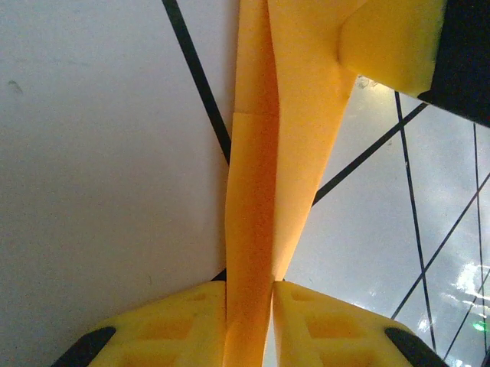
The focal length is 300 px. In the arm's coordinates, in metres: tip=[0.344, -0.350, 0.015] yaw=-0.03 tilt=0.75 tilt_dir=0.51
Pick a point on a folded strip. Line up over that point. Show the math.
Folded strip: pixel (283, 137)
Where the gripper would land: (248, 295)
Gap right in the picture ~ 0.011 m
Gap up in the picture ~ 0.049 m
Picture right, in the arm's axes = (cos(yaw), sin(yaw)) = (cos(-0.03), sin(-0.03)) = (1.000, -0.030)
Picture up, in the arm's axes = (-sin(yaw), cos(yaw)) = (0.030, 1.000)
Move = gap right * picture right + gap up * picture up = 0.011 * (1.000, -0.030) + 0.049 * (0.030, 1.000) = (0.012, 0.049) m
Target = tip + move = (0.344, -0.350) + (0.012, 0.049) = (0.356, -0.301) m
Length of the move = sqrt(0.012**2 + 0.049**2) = 0.050 m
Already lined up (within 0.02 m)? 0.050 >= 0.02, so no
